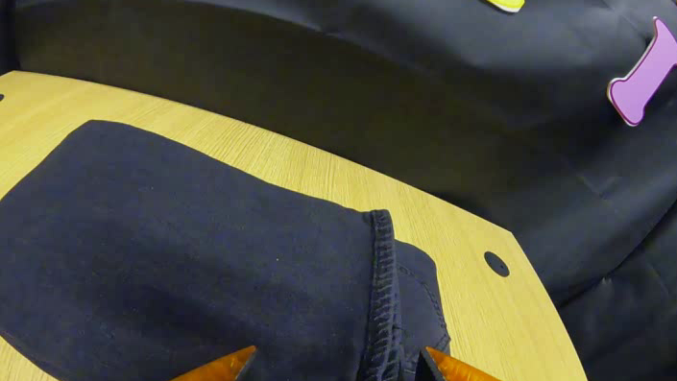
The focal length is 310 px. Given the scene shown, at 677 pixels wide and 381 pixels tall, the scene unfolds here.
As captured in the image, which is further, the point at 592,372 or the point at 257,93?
the point at 592,372

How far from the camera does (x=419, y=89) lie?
0.374 meters

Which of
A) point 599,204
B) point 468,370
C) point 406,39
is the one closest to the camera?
point 468,370

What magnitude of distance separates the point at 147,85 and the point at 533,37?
53.6 cm

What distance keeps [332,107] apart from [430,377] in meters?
0.372

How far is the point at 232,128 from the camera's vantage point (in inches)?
15.49

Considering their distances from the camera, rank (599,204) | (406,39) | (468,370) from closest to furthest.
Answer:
(468,370) < (406,39) < (599,204)

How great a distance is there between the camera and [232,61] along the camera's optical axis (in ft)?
1.185

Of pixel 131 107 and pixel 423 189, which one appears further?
pixel 423 189

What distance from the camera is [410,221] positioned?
1.233 feet

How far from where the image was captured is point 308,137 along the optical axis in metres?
0.429

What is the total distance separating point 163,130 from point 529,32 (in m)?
0.480

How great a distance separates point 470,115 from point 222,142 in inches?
12.81

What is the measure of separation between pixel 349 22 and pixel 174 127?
10.06 inches

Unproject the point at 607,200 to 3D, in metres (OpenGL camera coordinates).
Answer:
(0.503, 0.006, -0.417)

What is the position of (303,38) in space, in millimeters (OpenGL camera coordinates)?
(-44, 217, -340)

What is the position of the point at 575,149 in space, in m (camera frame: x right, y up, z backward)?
(0.377, 0.094, -0.386)

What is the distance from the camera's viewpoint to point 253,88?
0.389m

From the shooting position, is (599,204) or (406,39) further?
(599,204)

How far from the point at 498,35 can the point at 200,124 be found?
401 mm

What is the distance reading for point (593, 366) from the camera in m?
0.502

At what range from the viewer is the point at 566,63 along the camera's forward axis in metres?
0.314

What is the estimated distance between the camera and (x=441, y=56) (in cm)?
32.9
